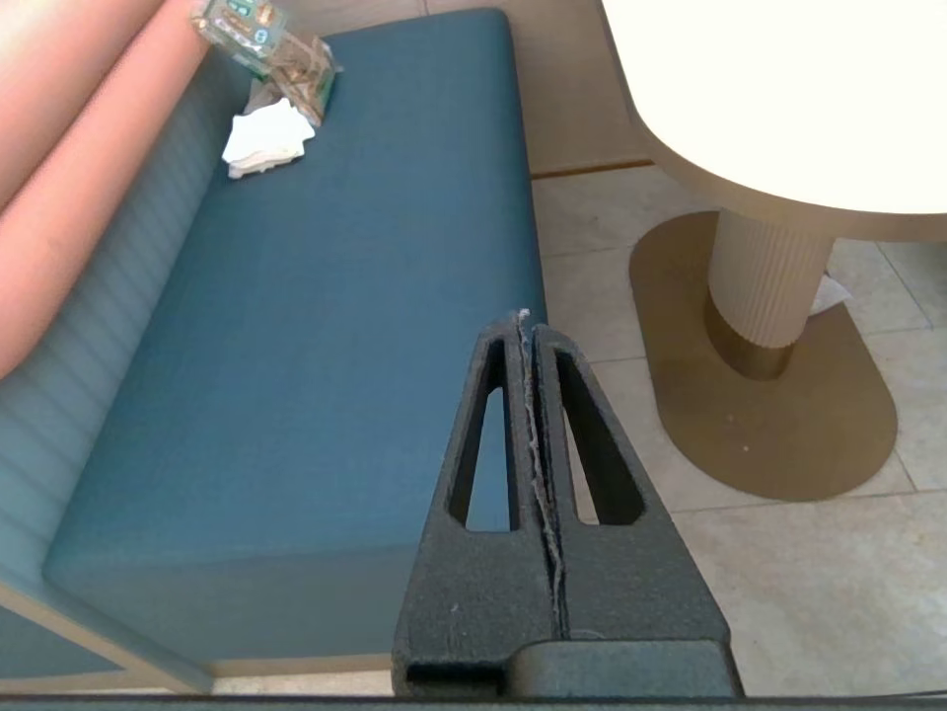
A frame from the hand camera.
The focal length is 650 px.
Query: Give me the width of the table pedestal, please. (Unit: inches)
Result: 16.3
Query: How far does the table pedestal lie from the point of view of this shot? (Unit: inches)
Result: 45.7
